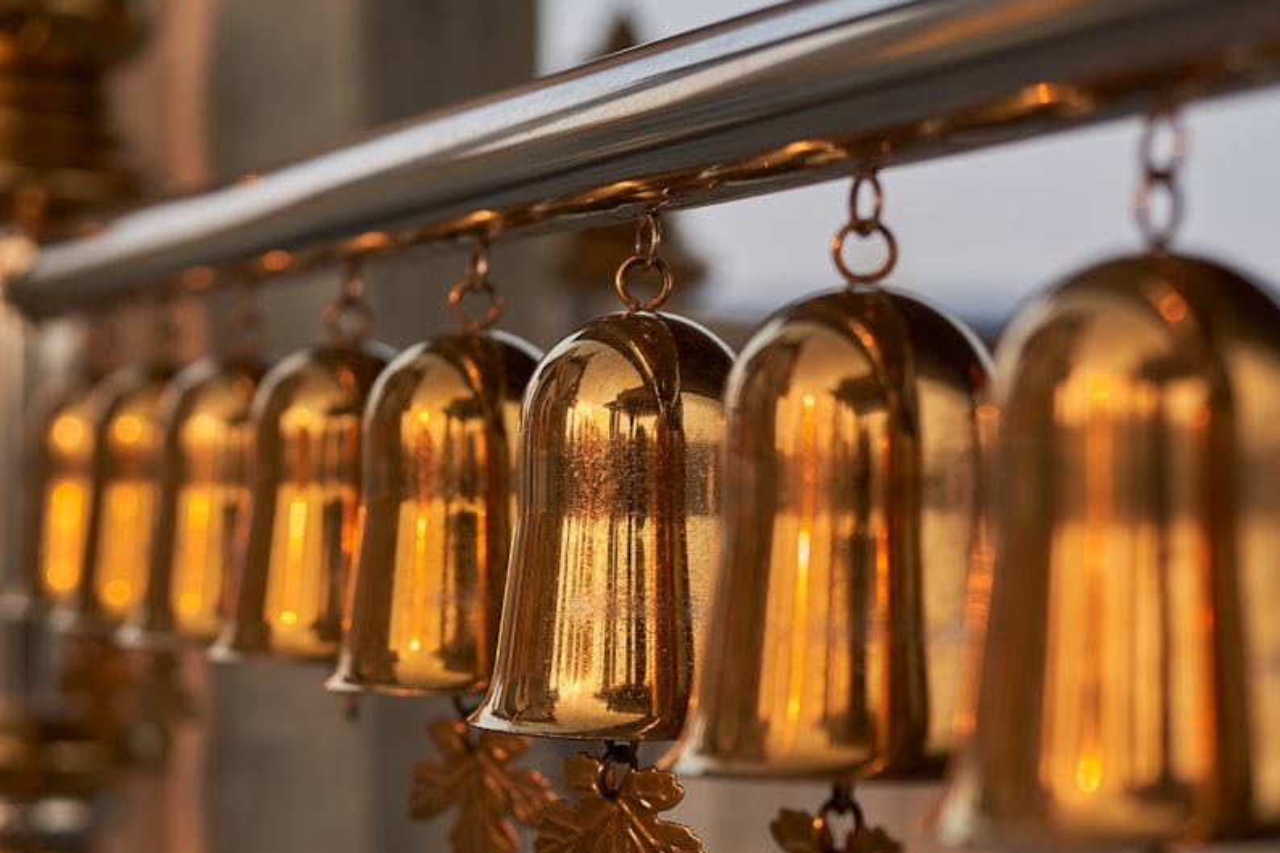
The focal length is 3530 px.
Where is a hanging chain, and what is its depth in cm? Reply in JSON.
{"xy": [1161, 179], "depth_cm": 70.2}
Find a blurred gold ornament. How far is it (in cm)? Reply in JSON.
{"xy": [1156, 576], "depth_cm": 66.2}
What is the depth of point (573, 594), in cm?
81.7
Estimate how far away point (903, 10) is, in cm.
73.9
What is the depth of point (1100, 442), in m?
0.66
